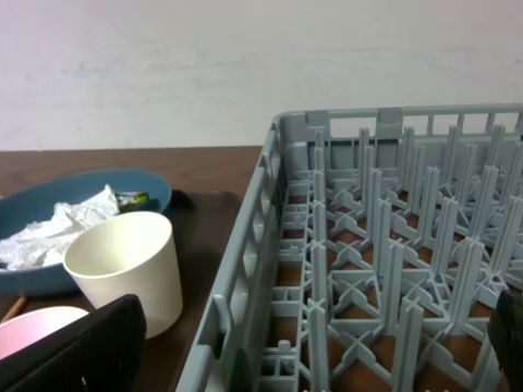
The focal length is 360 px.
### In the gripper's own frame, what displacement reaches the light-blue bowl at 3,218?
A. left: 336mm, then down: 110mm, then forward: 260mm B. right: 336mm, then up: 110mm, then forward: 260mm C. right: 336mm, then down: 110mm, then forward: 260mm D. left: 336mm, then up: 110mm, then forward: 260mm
A. left: 336mm, then down: 110mm, then forward: 260mm

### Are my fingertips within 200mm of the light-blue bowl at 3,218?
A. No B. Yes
A. No

